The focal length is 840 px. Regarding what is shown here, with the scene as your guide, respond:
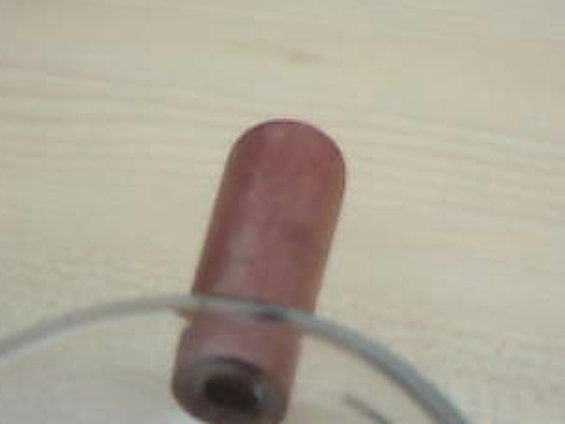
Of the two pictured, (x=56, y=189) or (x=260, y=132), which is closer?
(x=260, y=132)

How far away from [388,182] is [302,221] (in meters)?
0.084

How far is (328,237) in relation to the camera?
0.116 metres

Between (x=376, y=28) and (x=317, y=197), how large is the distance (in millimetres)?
144

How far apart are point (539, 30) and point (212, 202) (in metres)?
0.122

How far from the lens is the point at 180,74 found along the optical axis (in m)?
0.224

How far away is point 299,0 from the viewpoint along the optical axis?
0.259 m

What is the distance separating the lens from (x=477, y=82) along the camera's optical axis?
22.6cm

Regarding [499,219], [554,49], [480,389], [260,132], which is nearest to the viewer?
[260,132]

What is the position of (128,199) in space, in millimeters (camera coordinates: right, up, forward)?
(-34, 3, 185)

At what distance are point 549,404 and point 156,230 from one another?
0.085m

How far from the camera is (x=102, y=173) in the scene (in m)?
0.191

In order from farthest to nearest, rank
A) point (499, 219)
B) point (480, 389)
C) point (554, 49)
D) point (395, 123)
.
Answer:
point (554, 49) → point (395, 123) → point (499, 219) → point (480, 389)

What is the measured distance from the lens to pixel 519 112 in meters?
0.215

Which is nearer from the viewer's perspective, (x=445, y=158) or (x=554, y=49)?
(x=445, y=158)

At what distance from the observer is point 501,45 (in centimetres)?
24.1

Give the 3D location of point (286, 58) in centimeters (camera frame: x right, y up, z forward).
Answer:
(0.1, 4.2, 23.3)

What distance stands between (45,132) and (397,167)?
0.276 ft

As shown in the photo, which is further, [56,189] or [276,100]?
[276,100]

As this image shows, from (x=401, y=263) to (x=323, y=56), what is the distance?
3.28 inches

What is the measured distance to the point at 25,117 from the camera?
20.7 cm

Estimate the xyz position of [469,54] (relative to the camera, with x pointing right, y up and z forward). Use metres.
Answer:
(0.052, 0.044, 0.237)

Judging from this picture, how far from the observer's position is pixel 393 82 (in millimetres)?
225
